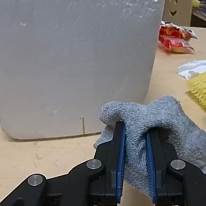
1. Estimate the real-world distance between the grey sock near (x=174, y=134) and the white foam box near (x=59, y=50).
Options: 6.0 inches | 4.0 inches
4.0 inches
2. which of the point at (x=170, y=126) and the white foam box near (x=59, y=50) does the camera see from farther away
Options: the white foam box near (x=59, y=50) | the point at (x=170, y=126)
the white foam box near (x=59, y=50)
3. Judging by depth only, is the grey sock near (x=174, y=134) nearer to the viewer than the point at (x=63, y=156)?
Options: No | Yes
Yes
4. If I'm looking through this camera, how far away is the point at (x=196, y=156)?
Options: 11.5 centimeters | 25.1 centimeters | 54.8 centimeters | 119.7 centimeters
11.5 centimeters
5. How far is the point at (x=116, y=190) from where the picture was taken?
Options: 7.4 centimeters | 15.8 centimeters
7.4 centimeters
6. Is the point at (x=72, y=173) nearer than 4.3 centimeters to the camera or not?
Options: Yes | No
No
